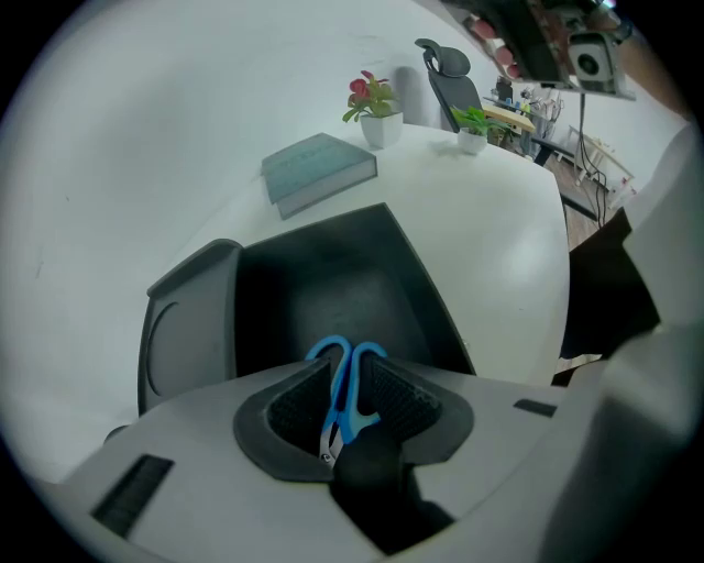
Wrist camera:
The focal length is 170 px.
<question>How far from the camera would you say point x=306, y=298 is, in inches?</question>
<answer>6.5 inches.</answer>
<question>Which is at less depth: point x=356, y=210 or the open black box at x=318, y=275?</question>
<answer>Closer: point x=356, y=210</answer>
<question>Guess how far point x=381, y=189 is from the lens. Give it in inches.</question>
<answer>Around 9.0 inches.</answer>
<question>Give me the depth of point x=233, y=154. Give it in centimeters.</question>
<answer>Roughly 27.2 centimeters from the viewpoint.</answer>
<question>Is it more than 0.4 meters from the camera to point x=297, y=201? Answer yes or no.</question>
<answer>no</answer>
